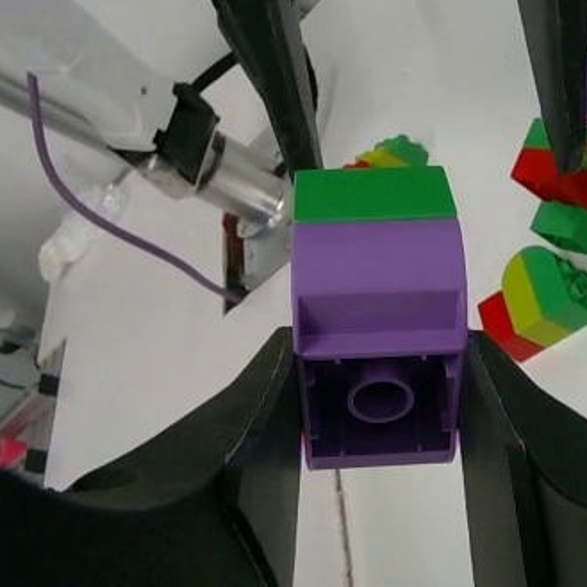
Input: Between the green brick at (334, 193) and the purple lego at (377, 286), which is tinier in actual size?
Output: The green brick
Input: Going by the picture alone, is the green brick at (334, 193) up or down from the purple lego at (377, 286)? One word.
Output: Up
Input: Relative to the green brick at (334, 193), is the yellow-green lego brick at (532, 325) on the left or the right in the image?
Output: Right
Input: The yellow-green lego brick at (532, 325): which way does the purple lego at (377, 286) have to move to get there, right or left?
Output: Right
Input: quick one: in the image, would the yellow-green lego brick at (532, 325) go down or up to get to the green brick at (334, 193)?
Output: Up
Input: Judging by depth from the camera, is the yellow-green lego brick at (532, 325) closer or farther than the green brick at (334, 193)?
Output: Farther
